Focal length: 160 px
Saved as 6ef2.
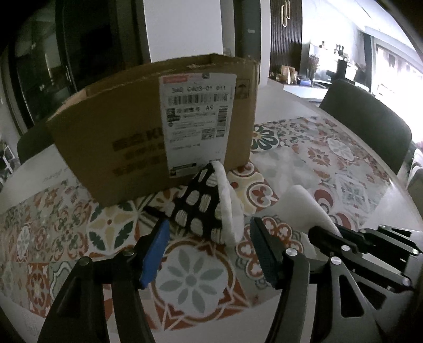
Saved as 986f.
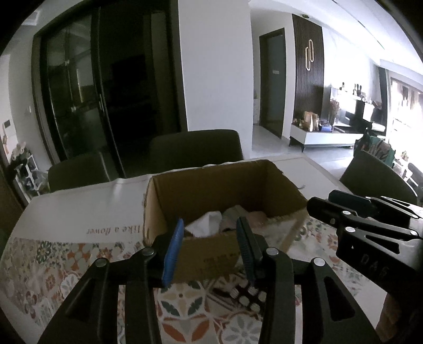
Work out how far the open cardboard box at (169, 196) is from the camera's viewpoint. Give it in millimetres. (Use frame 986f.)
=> 312
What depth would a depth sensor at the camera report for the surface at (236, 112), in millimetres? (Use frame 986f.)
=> 1333
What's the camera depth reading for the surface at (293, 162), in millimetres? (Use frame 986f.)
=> 598
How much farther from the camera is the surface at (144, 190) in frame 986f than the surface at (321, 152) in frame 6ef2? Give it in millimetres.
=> 244
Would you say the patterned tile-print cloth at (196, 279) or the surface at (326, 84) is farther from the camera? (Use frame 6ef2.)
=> surface at (326, 84)
